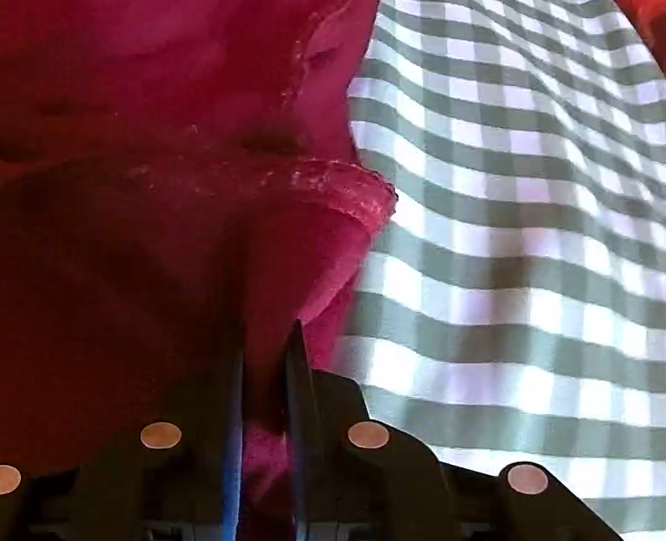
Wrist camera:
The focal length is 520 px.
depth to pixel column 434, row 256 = 17.7cm.
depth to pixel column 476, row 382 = 15.7cm.
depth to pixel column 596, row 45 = 28.6cm.
